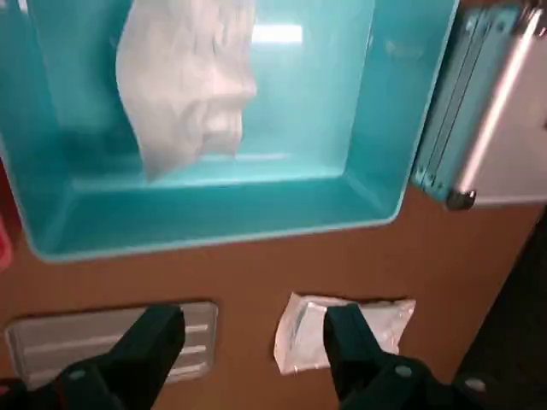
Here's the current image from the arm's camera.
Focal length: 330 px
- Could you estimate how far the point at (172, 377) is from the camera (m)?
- Looks like 0.489 m.
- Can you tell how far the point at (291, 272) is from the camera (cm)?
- 46.6 cm or so.
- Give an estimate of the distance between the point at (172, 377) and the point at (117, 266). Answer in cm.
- They're about 21.9 cm apart.
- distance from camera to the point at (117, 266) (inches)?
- Somewhere near 14.8 in.
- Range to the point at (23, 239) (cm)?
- It's 32.9 cm away.
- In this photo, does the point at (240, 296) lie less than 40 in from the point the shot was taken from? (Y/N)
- Y
